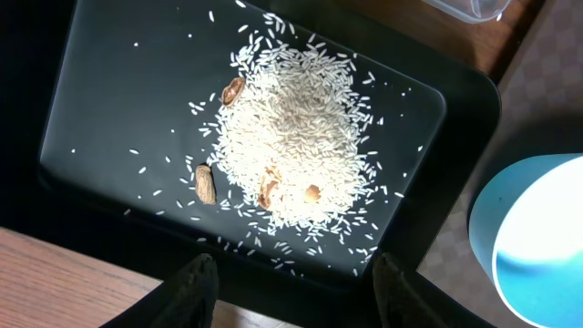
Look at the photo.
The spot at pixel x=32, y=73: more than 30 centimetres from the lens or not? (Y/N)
N.
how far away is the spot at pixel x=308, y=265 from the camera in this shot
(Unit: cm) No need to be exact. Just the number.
23
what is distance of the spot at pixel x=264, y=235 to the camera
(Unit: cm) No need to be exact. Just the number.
22
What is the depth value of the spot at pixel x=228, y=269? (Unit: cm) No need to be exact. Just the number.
21
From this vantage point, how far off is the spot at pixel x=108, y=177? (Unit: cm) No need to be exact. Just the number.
21
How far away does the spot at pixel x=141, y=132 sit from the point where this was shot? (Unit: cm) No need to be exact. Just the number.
20
